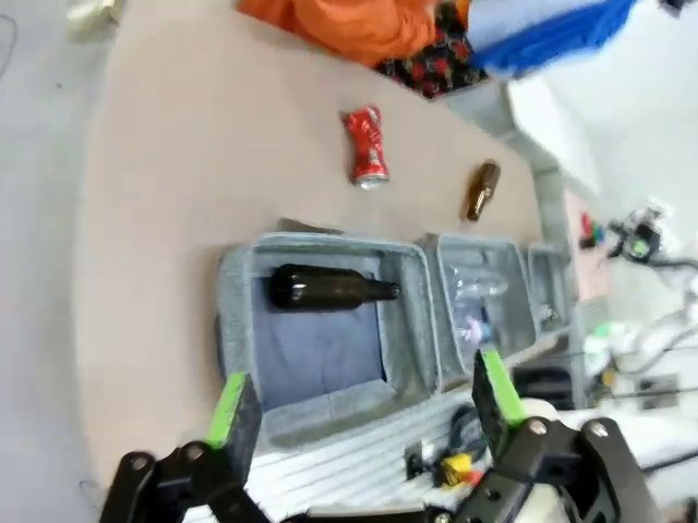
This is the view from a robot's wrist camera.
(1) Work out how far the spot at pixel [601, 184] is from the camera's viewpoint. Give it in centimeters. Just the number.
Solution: 313.1
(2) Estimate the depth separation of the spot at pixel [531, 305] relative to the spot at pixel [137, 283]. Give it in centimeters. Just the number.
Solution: 37.1
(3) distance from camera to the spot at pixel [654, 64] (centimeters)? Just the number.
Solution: 201.1
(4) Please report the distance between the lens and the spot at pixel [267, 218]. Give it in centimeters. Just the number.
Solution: 47.7
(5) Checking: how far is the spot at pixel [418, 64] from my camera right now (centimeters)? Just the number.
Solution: 118.9
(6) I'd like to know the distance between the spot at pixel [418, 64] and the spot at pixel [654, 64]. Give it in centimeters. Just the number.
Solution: 234.4
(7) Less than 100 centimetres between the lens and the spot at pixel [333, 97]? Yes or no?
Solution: Yes.
